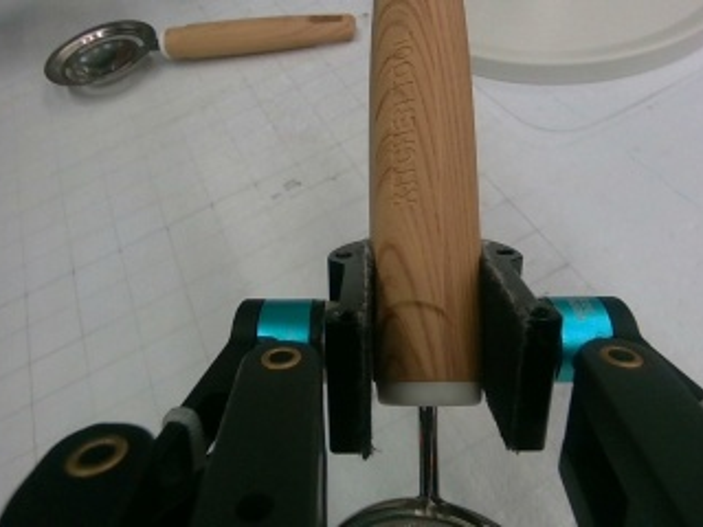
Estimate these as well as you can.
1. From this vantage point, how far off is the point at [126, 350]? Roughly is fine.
20 centimeters from the camera.
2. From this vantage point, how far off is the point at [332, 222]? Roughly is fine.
22 centimeters from the camera.
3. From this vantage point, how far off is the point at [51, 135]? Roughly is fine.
30 centimeters from the camera.
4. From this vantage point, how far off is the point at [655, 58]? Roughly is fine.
23 centimeters from the camera.
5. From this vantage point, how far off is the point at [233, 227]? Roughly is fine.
23 centimeters from the camera.
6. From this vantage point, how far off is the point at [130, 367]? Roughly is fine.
20 centimeters from the camera.
